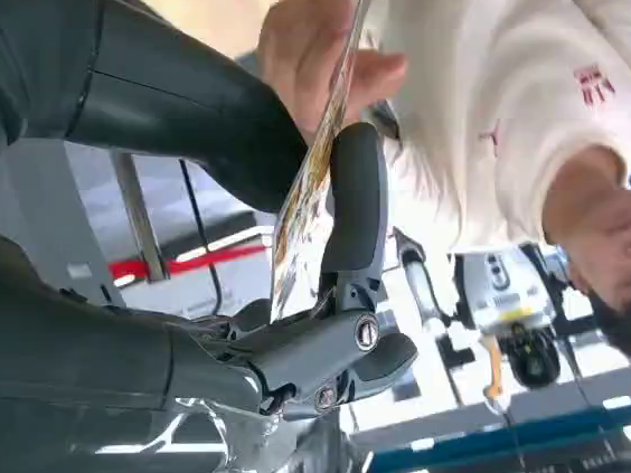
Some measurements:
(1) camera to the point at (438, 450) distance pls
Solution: 3.92 m
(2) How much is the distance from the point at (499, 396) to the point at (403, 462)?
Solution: 2.51 m
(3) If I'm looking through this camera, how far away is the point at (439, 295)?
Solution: 1.93 m
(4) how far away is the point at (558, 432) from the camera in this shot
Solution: 3.73 m
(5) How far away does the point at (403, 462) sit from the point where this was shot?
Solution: 3.96 m
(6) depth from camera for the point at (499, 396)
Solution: 1.79 m
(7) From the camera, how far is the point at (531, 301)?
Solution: 1.75 m
